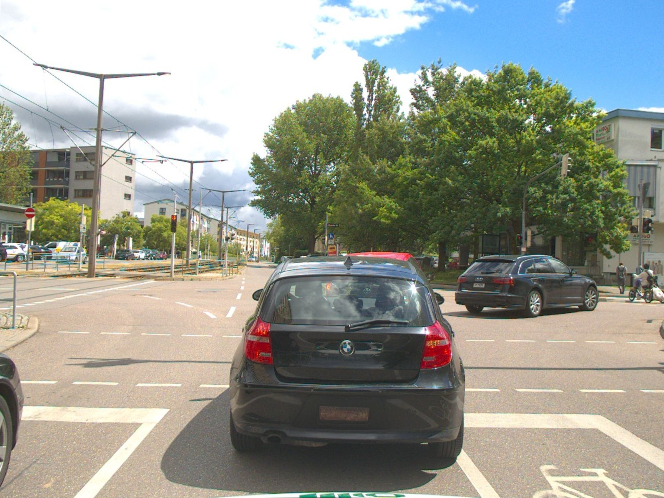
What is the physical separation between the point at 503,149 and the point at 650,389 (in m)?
32.8

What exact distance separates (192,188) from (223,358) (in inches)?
2168

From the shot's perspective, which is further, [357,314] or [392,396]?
[357,314]

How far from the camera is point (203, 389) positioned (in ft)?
23.6

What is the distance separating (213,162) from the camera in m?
62.8

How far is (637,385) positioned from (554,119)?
30.8 m

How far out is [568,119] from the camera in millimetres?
38900

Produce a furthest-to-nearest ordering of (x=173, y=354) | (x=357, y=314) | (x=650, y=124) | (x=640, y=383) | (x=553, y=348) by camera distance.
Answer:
(x=650, y=124) → (x=553, y=348) → (x=173, y=354) → (x=640, y=383) → (x=357, y=314)

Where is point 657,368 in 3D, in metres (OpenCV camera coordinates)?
(4.29, 1.50, 8.95)

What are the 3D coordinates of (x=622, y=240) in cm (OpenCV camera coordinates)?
(1559, -45, 3629)

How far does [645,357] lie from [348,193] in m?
44.6

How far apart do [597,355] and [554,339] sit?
5.55 feet

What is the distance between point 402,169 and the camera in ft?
153

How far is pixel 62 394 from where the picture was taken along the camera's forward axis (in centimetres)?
677

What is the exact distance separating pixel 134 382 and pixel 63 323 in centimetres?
601

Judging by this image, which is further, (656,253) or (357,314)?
(656,253)

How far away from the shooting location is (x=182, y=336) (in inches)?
446

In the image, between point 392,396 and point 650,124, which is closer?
point 392,396

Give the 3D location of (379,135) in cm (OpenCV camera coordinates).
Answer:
(351, -811, 5026)

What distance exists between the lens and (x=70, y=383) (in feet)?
23.7

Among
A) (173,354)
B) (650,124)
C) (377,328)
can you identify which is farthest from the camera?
(650,124)

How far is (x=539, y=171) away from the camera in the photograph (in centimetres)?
3916

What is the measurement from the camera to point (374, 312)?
5.00 m
